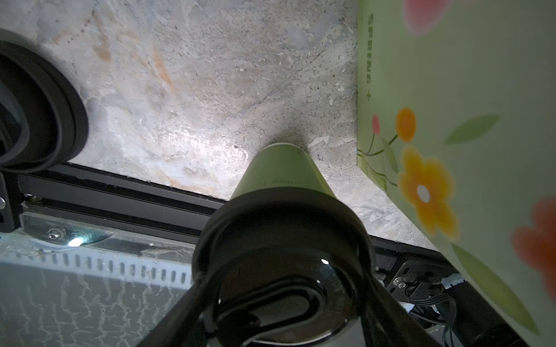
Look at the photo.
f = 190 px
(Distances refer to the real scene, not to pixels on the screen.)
The straight-line distance between the point at (209, 125) and the point at (493, 125) is 175 millimetres.
The point at (52, 51) lies at a distance from the point at (371, 199) of about 302 millimetres.
As the crow flies, the point at (333, 130) to the point at (404, 220) is 142 millimetres.
Out of the point at (493, 125) and the point at (83, 290), the one further from the camera is the point at (83, 290).
In the depth comparison of the point at (371, 199) and the point at (333, 130), the closer one is the point at (333, 130).
Relative to the camera, the point at (52, 51) sits at a depth of 144 millimetres.
Along the camera's viewing axis, the point at (404, 220) is 234 millimetres out.
The distance from the camera to the point at (209, 125) comes out to 174 millimetres.
